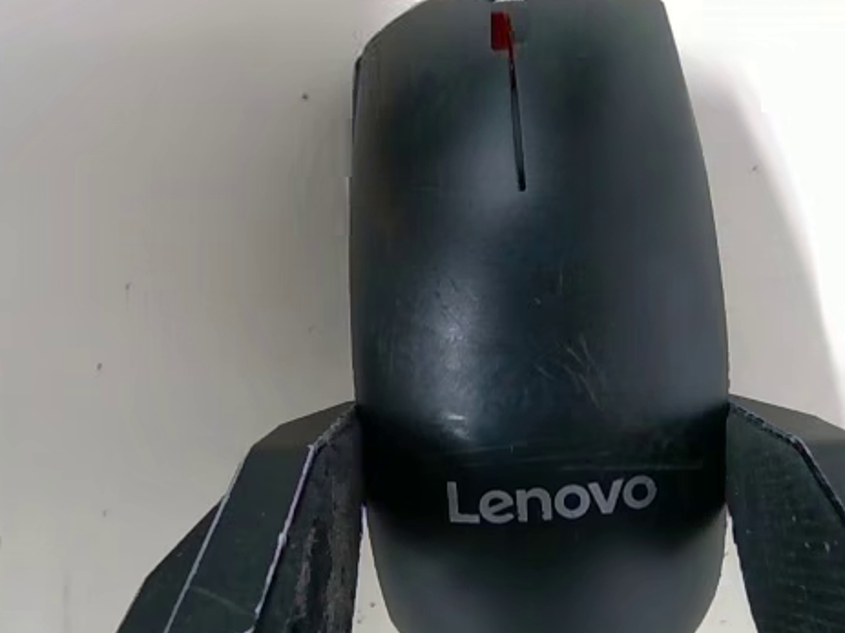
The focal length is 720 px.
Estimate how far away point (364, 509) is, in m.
0.101
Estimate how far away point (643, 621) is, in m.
0.090
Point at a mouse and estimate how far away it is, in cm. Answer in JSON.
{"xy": [539, 340], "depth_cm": 8.9}
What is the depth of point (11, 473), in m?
0.134
